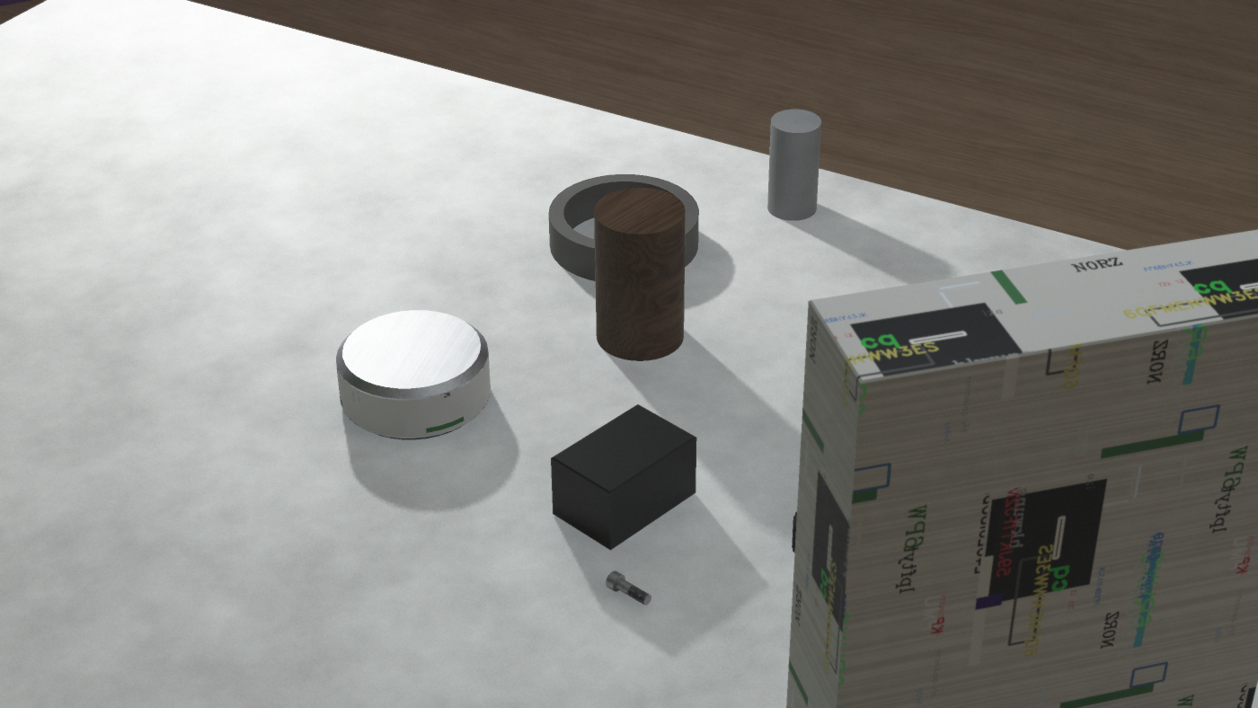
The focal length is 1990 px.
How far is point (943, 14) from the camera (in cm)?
338.7
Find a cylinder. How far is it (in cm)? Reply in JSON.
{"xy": [793, 164], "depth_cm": 126.8}
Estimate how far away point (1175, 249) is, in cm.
72.9
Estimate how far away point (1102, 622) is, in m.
0.761
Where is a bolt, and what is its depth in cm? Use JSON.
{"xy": [626, 588], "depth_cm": 98.9}
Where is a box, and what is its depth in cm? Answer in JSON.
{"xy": [624, 476], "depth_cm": 101.1}
